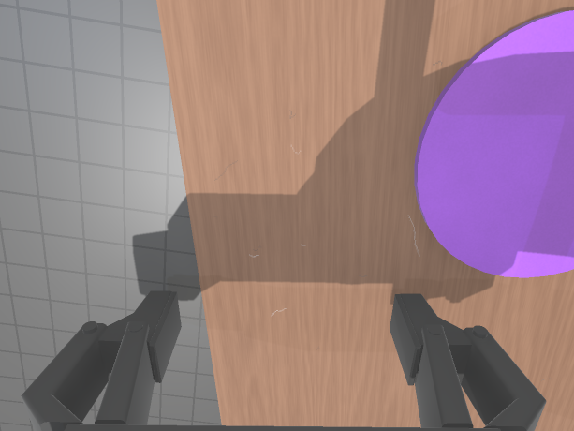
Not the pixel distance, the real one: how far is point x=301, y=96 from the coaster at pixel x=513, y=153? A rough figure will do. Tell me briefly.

Looks like 77 millimetres.

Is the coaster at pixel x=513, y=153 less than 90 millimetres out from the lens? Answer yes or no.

no

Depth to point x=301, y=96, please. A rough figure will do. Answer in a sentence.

Its depth is about 136 millimetres.

